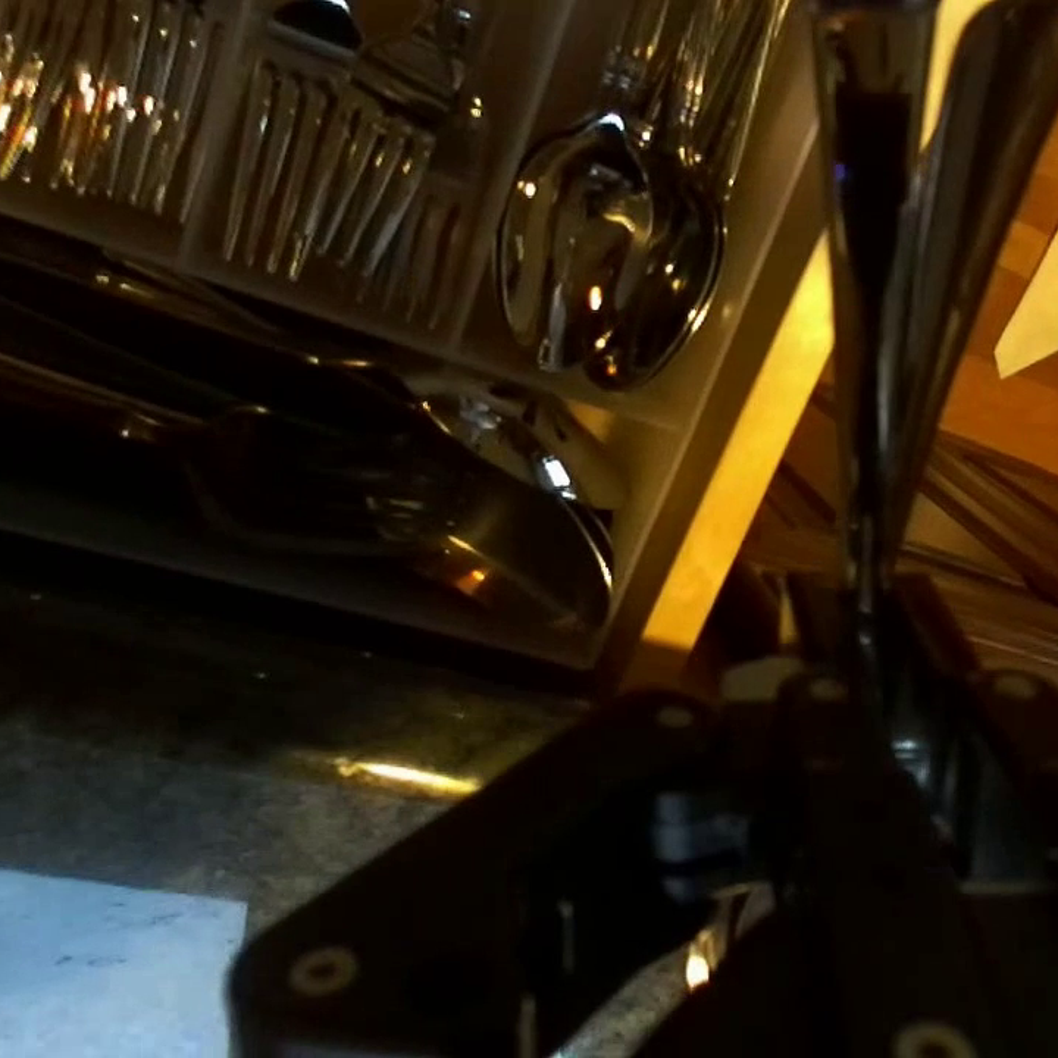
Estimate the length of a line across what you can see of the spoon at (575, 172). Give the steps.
Physical span ≈ 3.5 cm
Edge pixels: (530, 155), (651, 202)
Span in pixels = √((651 - 530)² + (202 - 155)²) = 130 px
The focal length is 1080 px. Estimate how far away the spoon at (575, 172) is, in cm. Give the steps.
Distance = focal length · physical span / span in pixels = 1080 · 3.5 / 130 = 29.1 cm
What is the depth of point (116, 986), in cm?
22.0
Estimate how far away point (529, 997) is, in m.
0.091
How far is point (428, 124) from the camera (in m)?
0.285
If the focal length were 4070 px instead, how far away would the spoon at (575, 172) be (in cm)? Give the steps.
Distance = focal length · physical span / span in pixels = 4070 · 3.5 / 130 = 109.6 cm
